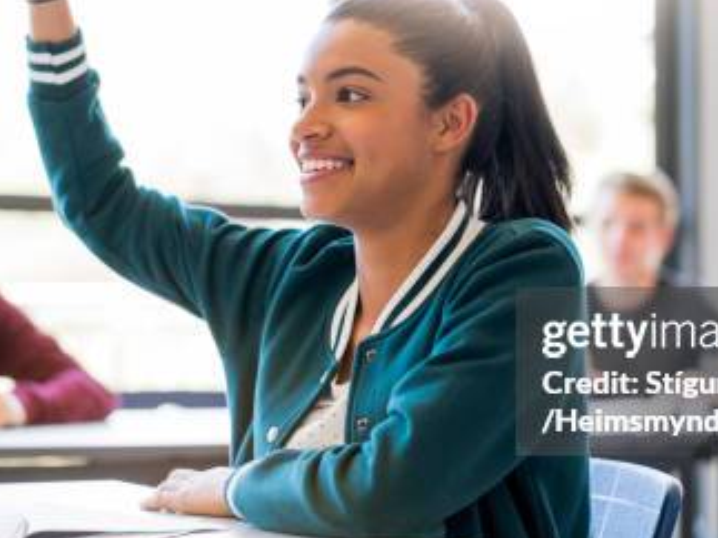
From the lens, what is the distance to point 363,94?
171 centimetres

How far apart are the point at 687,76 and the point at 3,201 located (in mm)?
2460

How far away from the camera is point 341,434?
164cm

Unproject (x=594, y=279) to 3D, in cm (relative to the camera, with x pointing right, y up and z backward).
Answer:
(74, -3, -467)

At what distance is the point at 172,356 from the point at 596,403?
163 centimetres

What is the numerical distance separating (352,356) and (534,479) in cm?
27

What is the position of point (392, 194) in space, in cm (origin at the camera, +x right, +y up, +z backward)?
(4, 9, -171)

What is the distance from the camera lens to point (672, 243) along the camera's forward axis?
5304 millimetres

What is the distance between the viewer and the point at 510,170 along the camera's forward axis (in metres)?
1.81

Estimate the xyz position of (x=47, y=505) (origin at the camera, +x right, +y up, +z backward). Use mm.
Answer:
(-327, -248, -1585)

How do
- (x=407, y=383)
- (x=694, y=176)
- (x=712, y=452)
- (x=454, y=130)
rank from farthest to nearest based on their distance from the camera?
1. (x=694, y=176)
2. (x=712, y=452)
3. (x=454, y=130)
4. (x=407, y=383)

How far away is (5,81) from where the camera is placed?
14.1ft

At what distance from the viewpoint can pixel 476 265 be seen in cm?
161

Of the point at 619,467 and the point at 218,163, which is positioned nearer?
the point at 619,467

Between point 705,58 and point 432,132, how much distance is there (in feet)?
12.3

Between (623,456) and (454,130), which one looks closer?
(454,130)

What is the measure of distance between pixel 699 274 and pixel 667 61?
0.78m

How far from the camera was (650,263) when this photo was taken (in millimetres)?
4611

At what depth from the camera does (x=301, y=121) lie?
1.72m

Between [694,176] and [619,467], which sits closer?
[619,467]

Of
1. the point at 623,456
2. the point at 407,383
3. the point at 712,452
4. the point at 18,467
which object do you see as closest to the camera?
the point at 407,383

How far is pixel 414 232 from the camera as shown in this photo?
1743mm

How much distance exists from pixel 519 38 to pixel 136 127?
9.18ft
